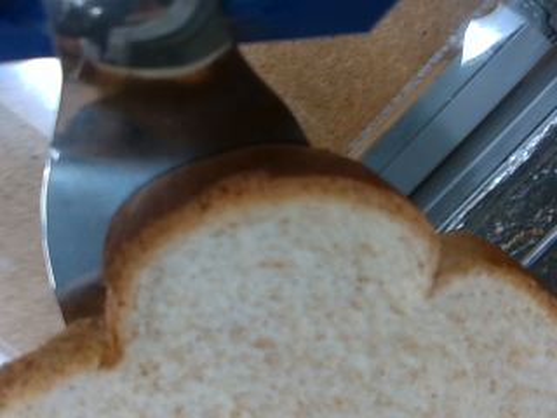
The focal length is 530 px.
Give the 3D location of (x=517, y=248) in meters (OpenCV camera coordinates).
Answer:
(0.094, 0.017, 0.217)

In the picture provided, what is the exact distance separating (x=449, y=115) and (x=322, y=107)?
0.078 metres

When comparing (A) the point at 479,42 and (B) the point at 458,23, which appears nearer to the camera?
(A) the point at 479,42

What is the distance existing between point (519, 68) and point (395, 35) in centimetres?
7.6

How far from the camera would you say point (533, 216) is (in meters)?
0.215

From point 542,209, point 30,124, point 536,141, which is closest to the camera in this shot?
point 536,141

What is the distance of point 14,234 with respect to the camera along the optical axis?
255mm

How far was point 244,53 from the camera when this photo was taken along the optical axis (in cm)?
24.5

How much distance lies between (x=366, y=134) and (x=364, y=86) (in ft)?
0.221

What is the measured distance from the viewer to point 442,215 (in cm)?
19.0

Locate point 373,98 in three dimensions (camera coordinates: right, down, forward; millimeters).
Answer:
(42, -53, 261)

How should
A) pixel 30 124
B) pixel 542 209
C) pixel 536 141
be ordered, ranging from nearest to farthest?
1. pixel 536 141
2. pixel 542 209
3. pixel 30 124

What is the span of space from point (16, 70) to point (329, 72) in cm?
14.0

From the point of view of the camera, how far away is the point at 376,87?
26.0cm

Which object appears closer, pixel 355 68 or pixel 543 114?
pixel 543 114

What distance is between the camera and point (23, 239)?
25.6 cm

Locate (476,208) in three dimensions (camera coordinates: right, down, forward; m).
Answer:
(0.067, 0.000, 0.189)

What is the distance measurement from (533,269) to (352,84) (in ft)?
0.380

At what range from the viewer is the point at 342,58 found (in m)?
0.253

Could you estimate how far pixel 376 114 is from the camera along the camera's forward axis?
264 millimetres

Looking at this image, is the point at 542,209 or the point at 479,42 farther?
the point at 542,209

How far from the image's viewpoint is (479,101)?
19.4cm
